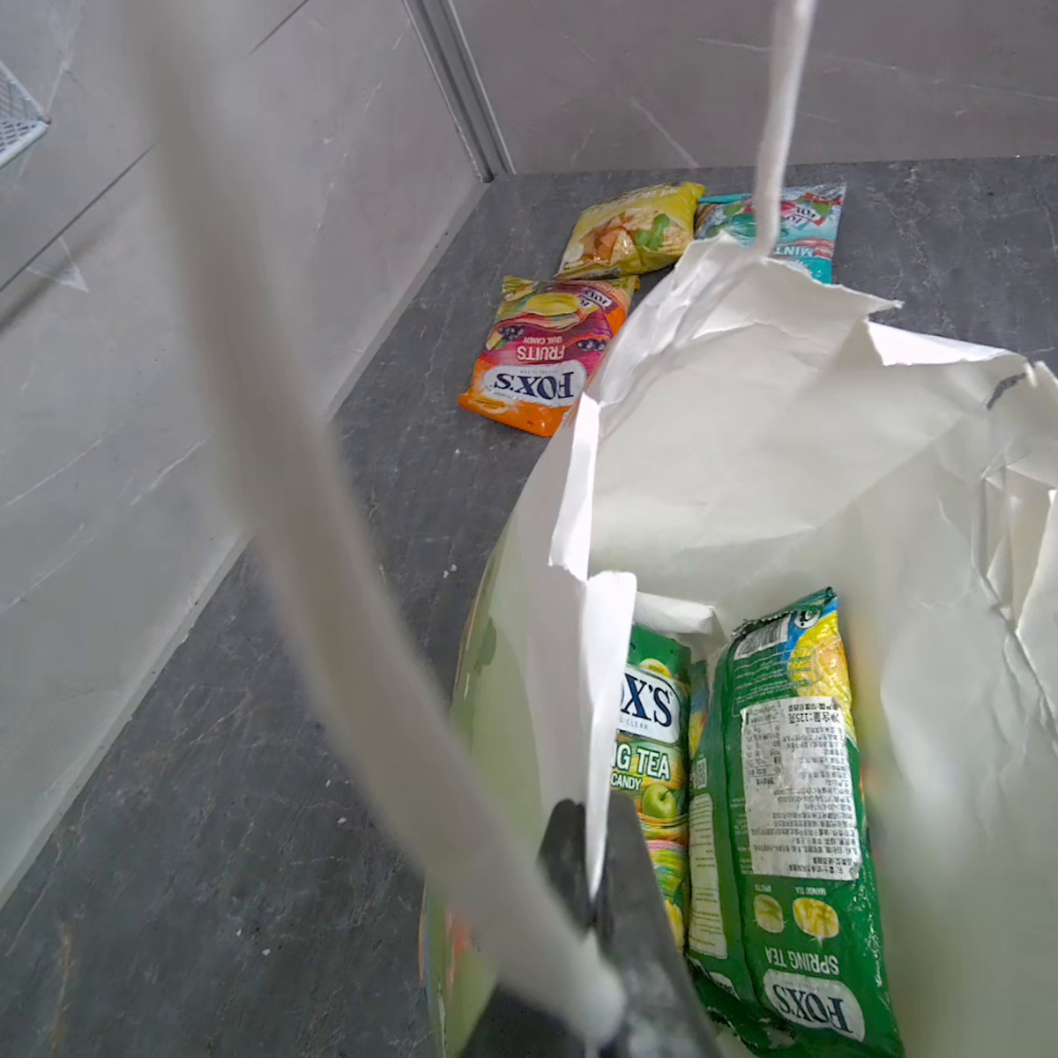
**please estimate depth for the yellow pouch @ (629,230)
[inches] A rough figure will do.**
about 21 in

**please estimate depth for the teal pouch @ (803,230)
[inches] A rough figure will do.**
about 19 in

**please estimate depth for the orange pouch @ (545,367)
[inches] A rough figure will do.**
about 20 in

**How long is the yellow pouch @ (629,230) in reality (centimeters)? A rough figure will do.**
about 12 cm

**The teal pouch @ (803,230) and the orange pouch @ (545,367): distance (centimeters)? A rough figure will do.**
about 24 cm

